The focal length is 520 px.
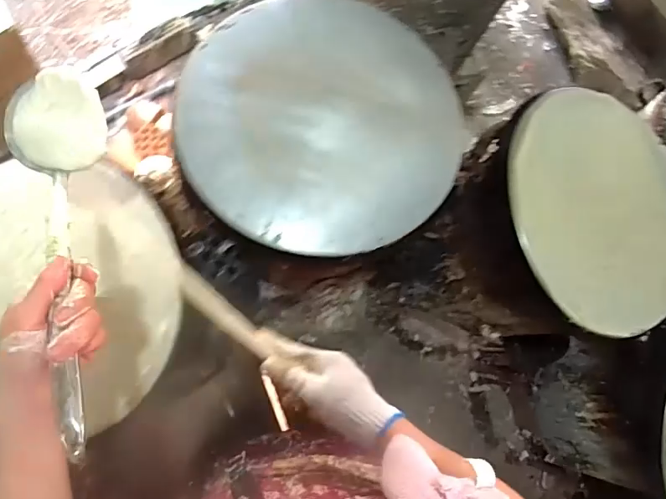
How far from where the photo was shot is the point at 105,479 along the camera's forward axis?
1.069m

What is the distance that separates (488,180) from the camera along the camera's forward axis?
2.546 ft

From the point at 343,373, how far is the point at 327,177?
0.857ft

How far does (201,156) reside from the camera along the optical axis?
25.74 inches

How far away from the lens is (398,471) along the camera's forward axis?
351 millimetres

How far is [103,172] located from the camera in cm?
62.6

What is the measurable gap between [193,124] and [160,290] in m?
0.230

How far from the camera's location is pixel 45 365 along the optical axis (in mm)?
307

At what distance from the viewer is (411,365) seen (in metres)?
1.415

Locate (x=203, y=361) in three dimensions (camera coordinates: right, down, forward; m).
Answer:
(-0.317, 0.278, 1.229)

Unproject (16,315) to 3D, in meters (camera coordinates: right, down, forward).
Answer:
(-0.219, 0.045, 0.310)

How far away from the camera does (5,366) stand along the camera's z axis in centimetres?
30.2

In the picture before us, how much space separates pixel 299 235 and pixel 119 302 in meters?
0.238

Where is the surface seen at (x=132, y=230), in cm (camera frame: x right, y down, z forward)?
(-23.9, -2.5, 58.7)

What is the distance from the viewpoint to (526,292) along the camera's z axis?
2.474 feet
